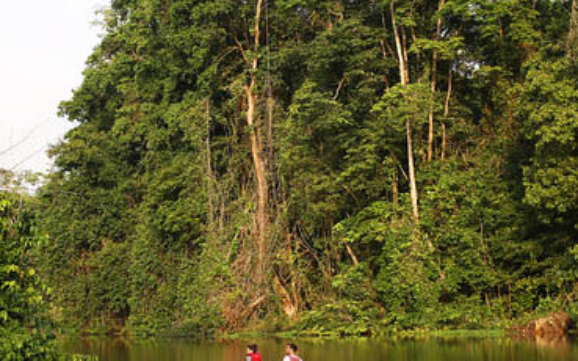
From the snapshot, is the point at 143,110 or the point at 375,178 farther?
the point at 143,110

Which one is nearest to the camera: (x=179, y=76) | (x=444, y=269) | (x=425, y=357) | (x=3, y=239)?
(x=3, y=239)

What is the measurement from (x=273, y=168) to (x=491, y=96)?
10.0 meters

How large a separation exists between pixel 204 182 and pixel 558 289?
16863 mm

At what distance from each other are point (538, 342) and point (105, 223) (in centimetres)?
2808

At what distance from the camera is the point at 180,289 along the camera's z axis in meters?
50.1

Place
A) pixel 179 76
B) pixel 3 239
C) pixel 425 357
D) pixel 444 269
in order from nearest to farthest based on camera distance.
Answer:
1. pixel 3 239
2. pixel 425 357
3. pixel 444 269
4. pixel 179 76

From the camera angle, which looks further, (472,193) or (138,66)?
(138,66)

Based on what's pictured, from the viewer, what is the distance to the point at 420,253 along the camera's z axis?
143ft

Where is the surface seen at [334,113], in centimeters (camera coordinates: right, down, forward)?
(190, -280, 4536)

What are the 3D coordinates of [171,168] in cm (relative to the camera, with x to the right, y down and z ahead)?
(-575, -58, 5276)

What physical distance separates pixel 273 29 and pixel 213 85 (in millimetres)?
3881

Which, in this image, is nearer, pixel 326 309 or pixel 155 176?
pixel 326 309

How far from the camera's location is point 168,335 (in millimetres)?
49646

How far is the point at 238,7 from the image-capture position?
50311 millimetres

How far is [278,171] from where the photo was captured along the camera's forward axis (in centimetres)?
4812

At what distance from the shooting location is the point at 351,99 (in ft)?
155

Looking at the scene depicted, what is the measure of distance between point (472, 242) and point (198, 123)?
14.2 metres

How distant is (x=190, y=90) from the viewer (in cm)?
5339

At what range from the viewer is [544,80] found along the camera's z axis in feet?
132

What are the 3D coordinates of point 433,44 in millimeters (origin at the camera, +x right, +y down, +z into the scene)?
(5892, -5547, 44205)

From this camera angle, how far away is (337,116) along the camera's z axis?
45123mm

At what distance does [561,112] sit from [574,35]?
329cm
